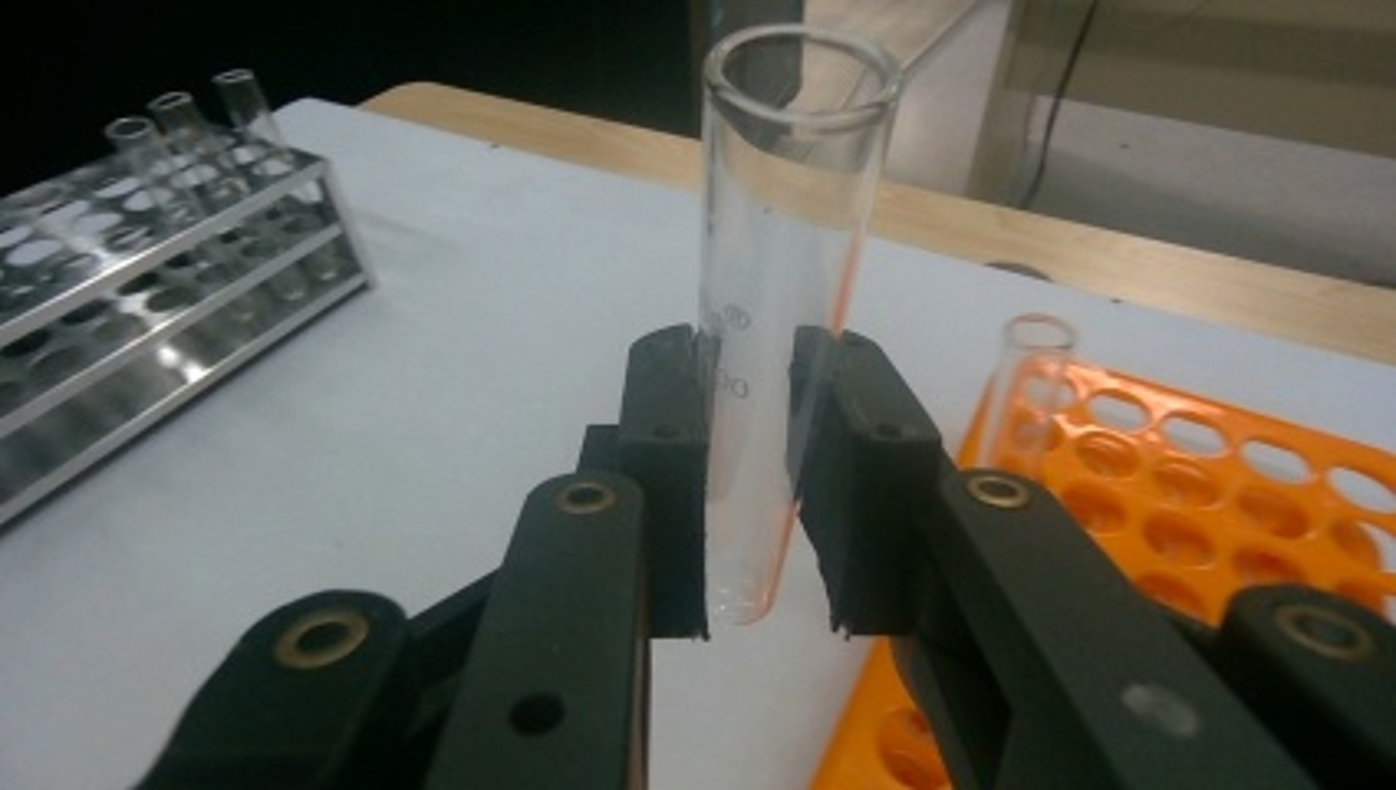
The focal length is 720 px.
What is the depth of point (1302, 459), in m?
0.220
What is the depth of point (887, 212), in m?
0.456
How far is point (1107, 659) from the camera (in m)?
0.052
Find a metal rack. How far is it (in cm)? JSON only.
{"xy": [156, 330], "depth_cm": 29.6}
